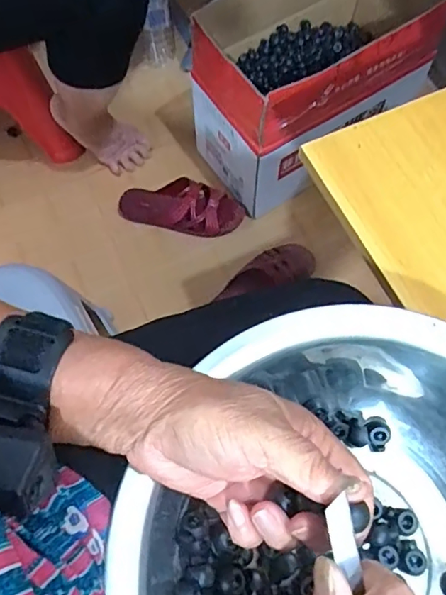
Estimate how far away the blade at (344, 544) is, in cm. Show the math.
Edges: (335, 498), (354, 594)
Real size ≈ 4.5 cm
Apparent size = √((354 − 335)² + (594 − 498)²) = 98 px
Focal length ≈ 510 px
Distance = focal length × real size / apparent size = 510 × 4.5 / 98 = 23.4 cm
